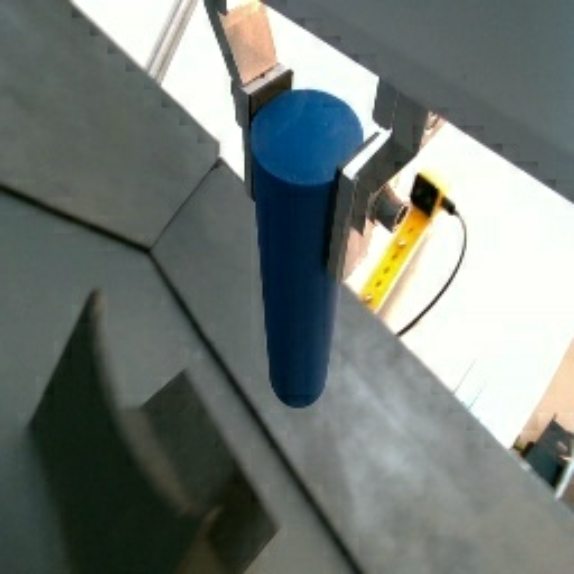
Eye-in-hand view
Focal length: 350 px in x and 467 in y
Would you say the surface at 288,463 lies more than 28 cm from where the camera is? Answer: Yes
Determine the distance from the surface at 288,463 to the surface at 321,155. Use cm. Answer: 29.9 cm
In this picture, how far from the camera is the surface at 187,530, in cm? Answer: 14.1 cm
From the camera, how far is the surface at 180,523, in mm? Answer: 143 mm
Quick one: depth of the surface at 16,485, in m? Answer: 0.178 m
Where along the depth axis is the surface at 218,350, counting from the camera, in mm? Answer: 433 mm
